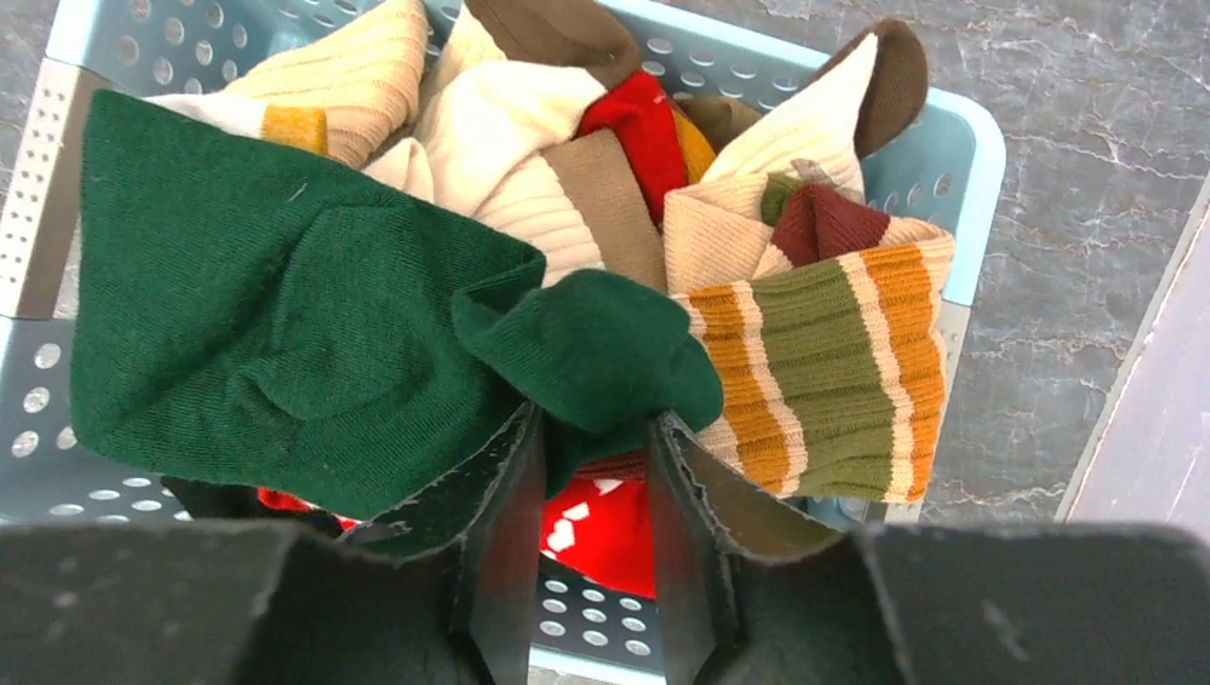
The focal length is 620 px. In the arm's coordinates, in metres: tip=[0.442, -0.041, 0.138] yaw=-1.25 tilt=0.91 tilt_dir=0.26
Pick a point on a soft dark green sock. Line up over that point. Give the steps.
Soft dark green sock: at (274, 370)
Going straight down, the gripper lands at: (595, 413)
Gap right in the image ≈ -0.074 m
Gap up in the image ≈ 0.010 m
Image right, in the arm's axes = (cos(yaw), sin(yaw)) = (cos(-1.25), sin(-1.25)) = (0.315, -0.949)
Image up, in the arm's axes = (-sin(yaw), cos(yaw)) = (0.949, 0.315)
Move = gap right × image right + gap up × image up = -0.074 × (0.315, -0.949) + 0.010 × (0.949, 0.315) = (-0.014, 0.073) m
Target = tip + move = (0.442, -0.041) + (-0.014, 0.073) = (0.428, 0.032) m
Distance to move = √((-0.014)² + 0.073²) = 0.074 m
Lined up already (within 0.02 m)? 0.074 ≥ 0.02, so no
